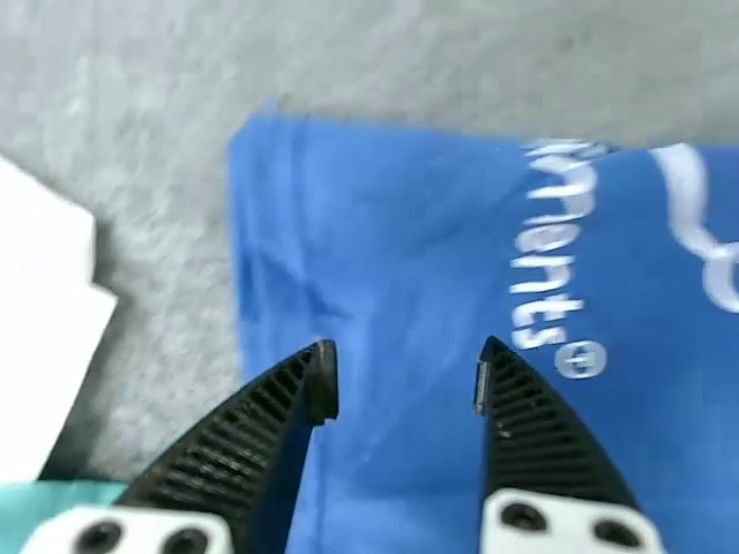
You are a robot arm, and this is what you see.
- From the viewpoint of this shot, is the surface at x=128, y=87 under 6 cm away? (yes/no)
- no
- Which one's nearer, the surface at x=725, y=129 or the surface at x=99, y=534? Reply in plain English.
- The nearer one is the surface at x=99, y=534.
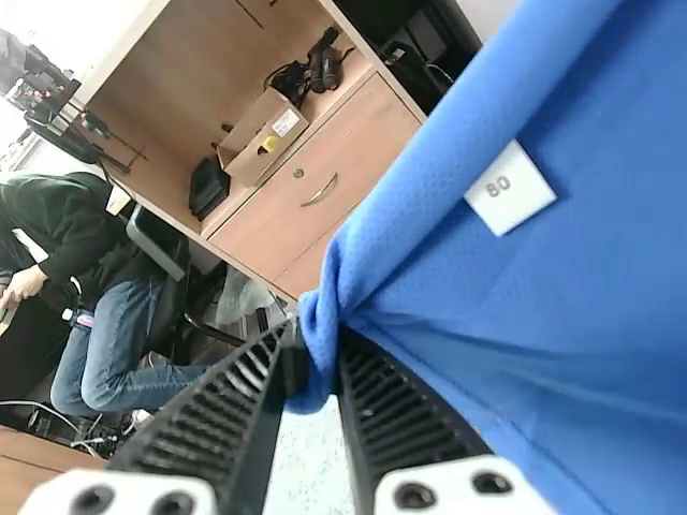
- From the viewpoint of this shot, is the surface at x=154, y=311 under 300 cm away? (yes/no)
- yes
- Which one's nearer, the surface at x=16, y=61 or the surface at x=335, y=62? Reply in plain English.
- The nearer one is the surface at x=16, y=61.
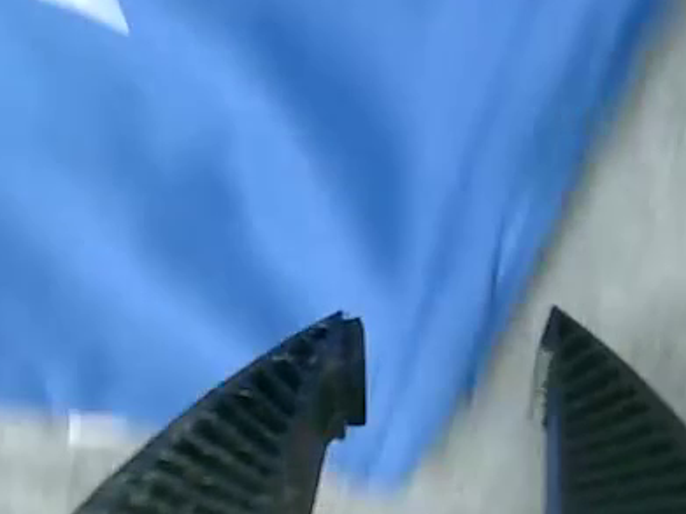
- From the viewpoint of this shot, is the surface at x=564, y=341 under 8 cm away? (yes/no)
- no
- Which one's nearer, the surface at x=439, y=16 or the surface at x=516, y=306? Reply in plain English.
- The nearer one is the surface at x=439, y=16.
